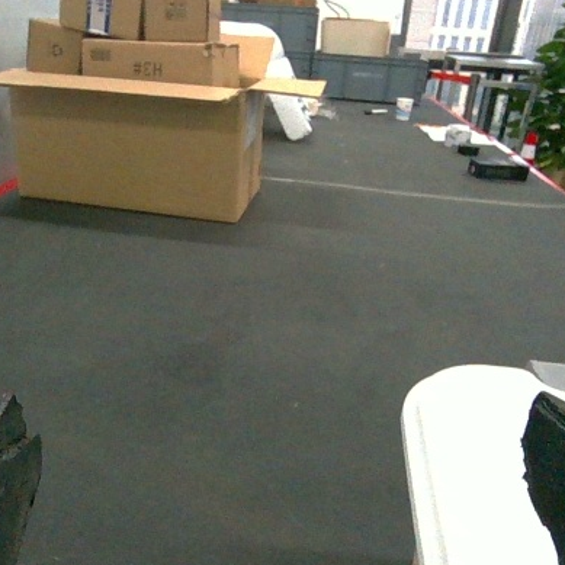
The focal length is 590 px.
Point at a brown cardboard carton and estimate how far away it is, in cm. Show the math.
Position in the image: (180, 10)
Edges: (144, 12), (220, 12)
Apparent size = 220 - 144 = 76 px
Physical size ≈ 14.2 cm
Depth = focal length · physical size / apparent size = 590 · 14.2 / 76 = 110.2 cm
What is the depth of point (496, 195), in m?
1.441
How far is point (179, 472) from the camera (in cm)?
52.2
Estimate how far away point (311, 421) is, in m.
0.599
